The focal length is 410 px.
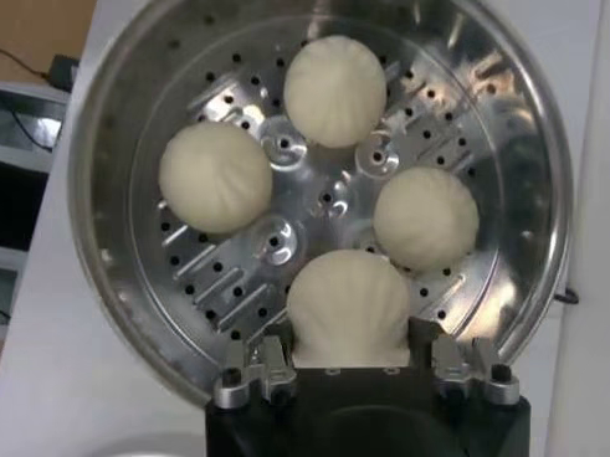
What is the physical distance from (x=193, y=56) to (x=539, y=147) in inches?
9.70

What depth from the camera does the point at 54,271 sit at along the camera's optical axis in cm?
43.7

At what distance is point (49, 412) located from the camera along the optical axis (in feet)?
1.377

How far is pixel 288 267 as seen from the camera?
301 mm

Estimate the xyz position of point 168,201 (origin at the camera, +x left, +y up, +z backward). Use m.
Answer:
(0.089, 0.017, -0.275)

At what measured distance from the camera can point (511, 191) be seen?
0.903 feet

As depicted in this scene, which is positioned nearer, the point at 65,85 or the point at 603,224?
the point at 603,224

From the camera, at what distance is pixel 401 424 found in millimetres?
128

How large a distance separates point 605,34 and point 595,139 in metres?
0.140

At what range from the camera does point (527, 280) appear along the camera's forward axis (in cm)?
24.2

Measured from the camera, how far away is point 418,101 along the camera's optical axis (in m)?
0.311

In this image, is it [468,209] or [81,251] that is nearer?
[81,251]

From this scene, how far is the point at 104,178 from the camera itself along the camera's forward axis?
0.256 metres

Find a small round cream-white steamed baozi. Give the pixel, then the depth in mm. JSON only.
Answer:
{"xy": [348, 311], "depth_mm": 227}

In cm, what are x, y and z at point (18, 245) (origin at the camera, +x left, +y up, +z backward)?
(59.9, -3.6, -89.4)

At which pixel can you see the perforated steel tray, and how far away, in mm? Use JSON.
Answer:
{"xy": [244, 255], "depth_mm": 301}

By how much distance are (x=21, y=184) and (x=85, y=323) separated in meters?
0.576

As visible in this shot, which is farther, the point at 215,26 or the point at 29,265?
the point at 29,265

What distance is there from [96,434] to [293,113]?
1.229ft
